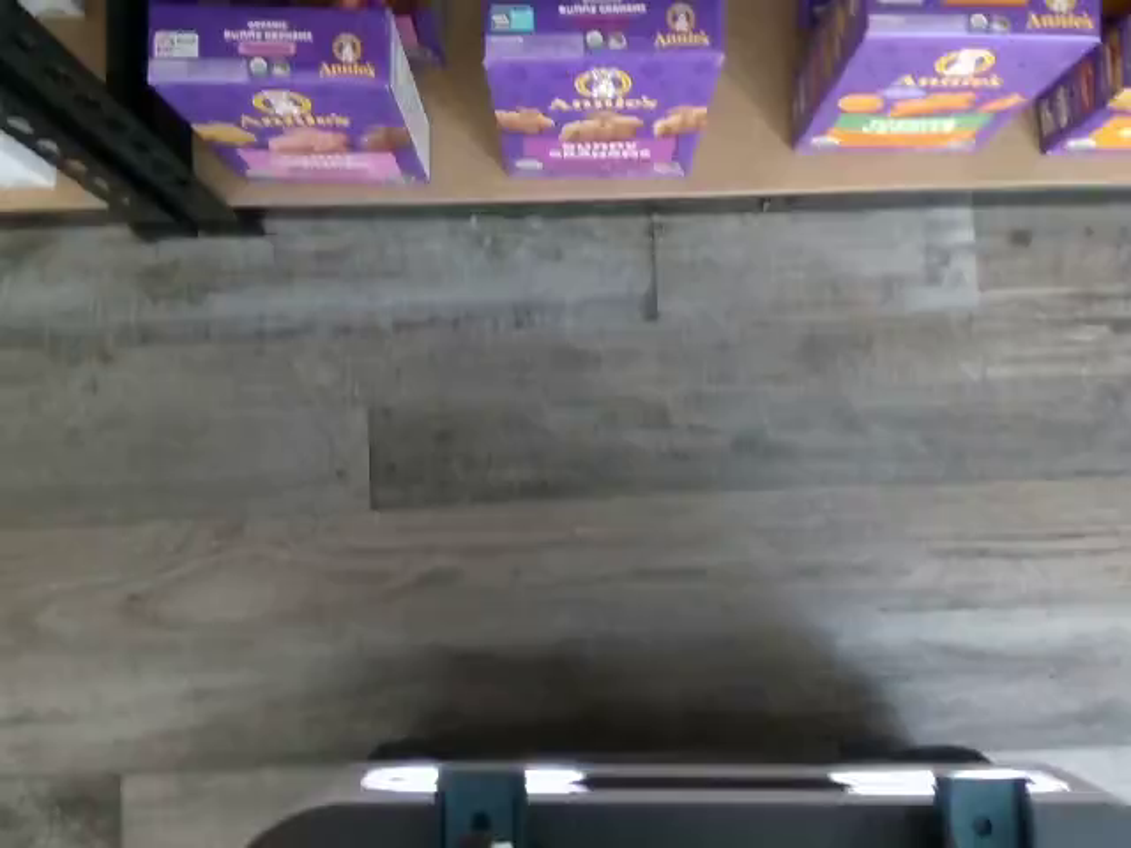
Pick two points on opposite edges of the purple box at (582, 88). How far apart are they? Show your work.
True size ≈ 13.7 cm
Endpoints: (492, 88), (714, 88)
Apparent size = 714 - 492 = 222 px
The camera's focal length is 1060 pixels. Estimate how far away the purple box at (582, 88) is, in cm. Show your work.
Distance from the camera = focal length * true size / apparent size = 1060 * 13.7 / 222 = 65.4 cm
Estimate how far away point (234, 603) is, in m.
0.85
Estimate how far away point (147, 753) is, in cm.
84.1
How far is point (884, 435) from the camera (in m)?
0.86
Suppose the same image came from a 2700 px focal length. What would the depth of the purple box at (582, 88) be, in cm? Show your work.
Distance from the camera = focal length * true size / apparent size = 2700 * 13.7 / 222 = 166.6 cm
